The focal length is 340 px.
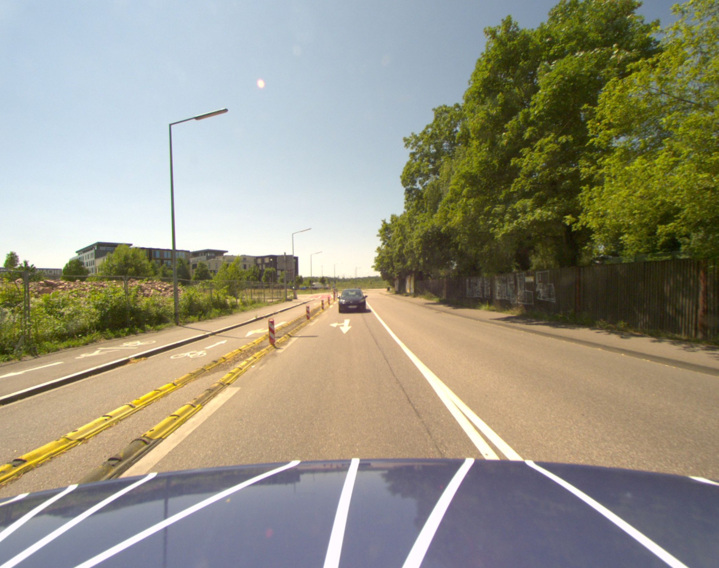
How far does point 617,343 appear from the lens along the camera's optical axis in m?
8.93

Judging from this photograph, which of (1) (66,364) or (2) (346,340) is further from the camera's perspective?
(2) (346,340)

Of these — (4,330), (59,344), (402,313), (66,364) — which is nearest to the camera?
(66,364)

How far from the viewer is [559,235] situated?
475 inches

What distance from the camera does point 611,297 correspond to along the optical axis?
11.0 meters

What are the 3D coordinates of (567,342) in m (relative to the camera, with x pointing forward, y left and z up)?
(9.42, -5.77, -1.62)

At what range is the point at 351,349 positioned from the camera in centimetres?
914

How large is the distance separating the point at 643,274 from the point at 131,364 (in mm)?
13845

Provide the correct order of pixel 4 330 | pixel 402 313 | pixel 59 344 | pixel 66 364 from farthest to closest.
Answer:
pixel 402 313 > pixel 59 344 > pixel 4 330 > pixel 66 364

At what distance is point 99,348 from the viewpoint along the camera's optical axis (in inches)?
373

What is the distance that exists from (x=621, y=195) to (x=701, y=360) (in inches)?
149

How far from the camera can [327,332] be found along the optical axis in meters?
12.6

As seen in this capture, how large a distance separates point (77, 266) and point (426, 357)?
67.2 m

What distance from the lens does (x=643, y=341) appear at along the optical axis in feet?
30.0

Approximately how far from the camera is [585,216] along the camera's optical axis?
9396 mm

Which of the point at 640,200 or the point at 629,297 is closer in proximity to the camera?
the point at 640,200

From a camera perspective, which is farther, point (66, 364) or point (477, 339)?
point (477, 339)

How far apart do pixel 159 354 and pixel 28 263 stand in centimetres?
6144

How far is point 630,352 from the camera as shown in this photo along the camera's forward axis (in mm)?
7821

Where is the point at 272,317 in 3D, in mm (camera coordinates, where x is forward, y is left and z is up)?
(20351, 5267, -2005)

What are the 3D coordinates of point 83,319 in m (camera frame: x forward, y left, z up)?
(9.83, 8.11, -1.03)

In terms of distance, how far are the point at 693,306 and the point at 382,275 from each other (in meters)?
50.4

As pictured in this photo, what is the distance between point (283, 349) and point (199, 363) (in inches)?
85.9
